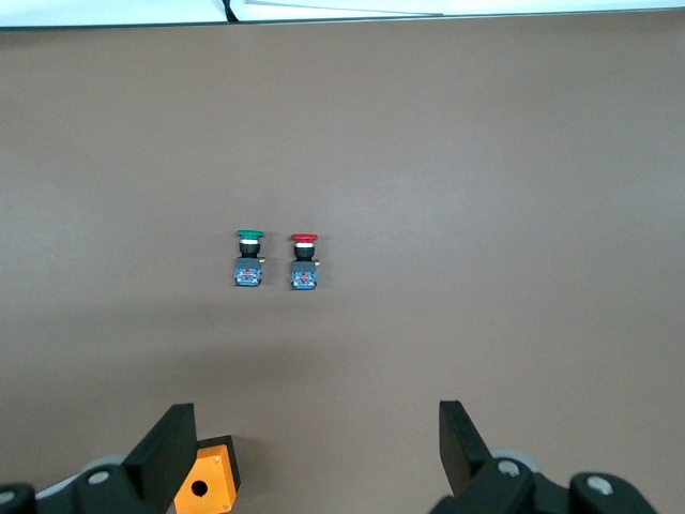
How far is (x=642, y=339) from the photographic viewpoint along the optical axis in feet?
2.05

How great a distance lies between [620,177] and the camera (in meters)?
0.61

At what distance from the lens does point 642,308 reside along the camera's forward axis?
2.040 feet

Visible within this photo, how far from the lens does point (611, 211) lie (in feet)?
2.02

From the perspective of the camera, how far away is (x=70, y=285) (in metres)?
0.59

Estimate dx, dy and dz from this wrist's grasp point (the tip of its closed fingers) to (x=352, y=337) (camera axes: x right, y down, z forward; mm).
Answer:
(22, 57, 448)

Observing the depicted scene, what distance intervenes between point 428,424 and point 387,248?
10.66 inches

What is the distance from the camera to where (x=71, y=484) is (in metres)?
0.10

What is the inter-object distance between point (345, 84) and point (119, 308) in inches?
18.22

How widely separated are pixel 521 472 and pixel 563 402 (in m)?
0.62

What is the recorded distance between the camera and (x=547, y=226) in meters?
0.61

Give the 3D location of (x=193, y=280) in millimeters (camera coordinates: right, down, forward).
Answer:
(-221, 31, 601)

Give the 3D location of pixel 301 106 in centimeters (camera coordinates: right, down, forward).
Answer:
(-6.3, -22.0, 59.6)

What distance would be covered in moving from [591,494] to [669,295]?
2.252 feet

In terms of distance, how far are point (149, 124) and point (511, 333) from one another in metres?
0.61

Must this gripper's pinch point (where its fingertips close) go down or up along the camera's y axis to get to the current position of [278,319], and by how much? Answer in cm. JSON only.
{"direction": "down", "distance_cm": 2.9}

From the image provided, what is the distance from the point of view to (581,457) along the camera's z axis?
0.63 meters

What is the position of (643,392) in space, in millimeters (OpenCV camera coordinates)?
(457, 204, 627)

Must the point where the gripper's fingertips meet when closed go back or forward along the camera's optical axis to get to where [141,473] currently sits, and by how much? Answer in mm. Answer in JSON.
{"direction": "back", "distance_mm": 51}

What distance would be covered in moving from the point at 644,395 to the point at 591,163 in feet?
1.19

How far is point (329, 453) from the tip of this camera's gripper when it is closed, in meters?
0.51

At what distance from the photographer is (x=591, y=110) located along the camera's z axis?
0.61 metres
